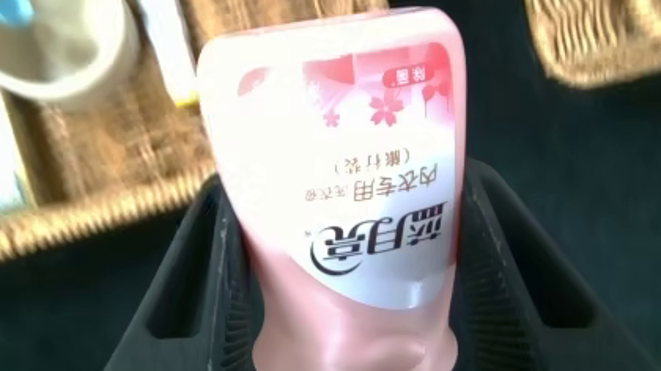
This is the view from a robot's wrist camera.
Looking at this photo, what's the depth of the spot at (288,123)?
Close to 3 in.
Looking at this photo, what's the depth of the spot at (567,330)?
Close to 3 in.
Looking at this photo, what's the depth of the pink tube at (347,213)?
Close to 4 in.
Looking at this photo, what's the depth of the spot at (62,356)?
Close to 9 in.
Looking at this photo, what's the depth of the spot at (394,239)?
Close to 4 in.
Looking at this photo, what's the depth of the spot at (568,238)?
Close to 10 in.
